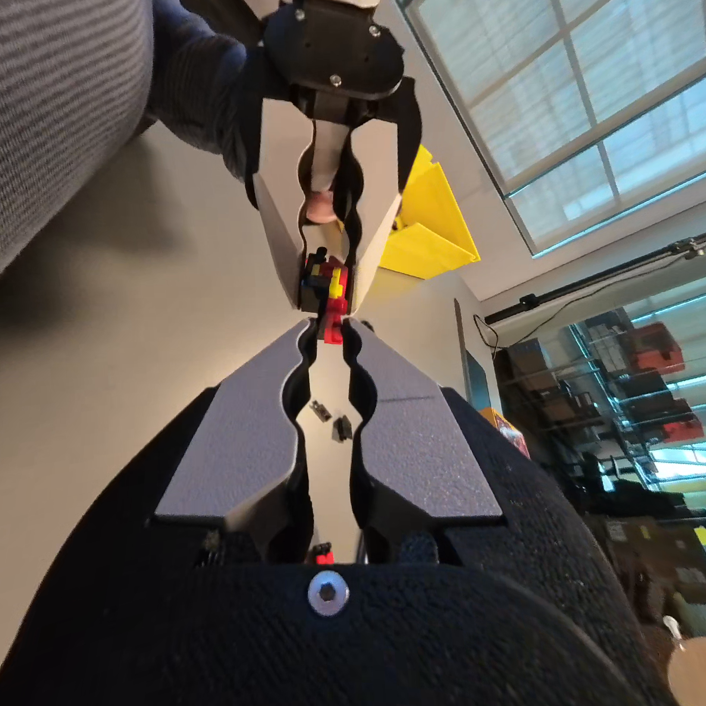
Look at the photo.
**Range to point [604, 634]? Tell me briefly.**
The camera's distance to point [604, 634] comes out to 5.2cm.

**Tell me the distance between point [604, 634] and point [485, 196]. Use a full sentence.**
The vector from point [604, 634] to point [485, 196] has a length of 337.0cm.

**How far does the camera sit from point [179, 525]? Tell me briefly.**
Along the camera's viewing axis, point [179, 525] is 6.1cm out.

